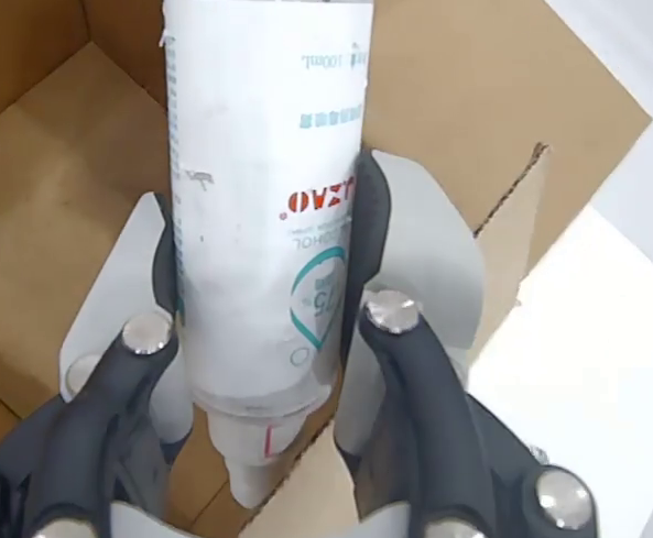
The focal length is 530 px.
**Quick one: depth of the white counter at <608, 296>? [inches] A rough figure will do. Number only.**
19

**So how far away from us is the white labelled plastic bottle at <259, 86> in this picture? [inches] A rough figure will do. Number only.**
4

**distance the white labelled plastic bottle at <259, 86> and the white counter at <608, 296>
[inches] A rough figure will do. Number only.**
18

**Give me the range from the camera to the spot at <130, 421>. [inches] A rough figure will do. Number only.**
3

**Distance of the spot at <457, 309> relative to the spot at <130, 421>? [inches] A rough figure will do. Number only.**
2

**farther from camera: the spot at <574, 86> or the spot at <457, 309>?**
spot at <574, 86>

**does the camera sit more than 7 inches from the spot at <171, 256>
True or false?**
false

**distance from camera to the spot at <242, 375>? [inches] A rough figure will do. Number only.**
5

